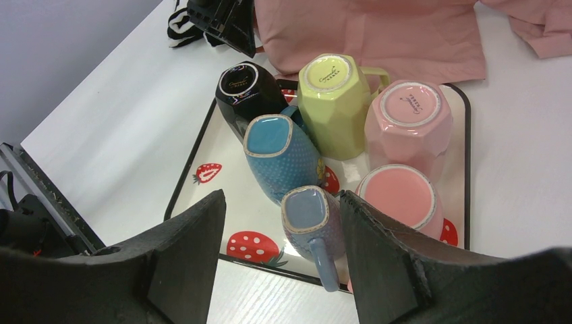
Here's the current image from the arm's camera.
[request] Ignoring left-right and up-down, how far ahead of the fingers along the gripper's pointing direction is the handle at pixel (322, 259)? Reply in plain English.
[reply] About 0.014 m.
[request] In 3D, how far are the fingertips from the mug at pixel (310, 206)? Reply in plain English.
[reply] 0.111 m, roughly.
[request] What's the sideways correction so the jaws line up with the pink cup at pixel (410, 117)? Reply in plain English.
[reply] Looks like 0.106 m to the right.
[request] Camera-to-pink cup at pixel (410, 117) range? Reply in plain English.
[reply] Depth: 0.242 m.
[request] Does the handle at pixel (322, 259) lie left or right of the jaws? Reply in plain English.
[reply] I'd say right.
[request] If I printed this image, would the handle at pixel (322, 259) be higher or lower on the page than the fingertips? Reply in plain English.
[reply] The handle at pixel (322, 259) is lower in the image.
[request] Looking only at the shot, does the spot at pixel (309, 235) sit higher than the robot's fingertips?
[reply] No.
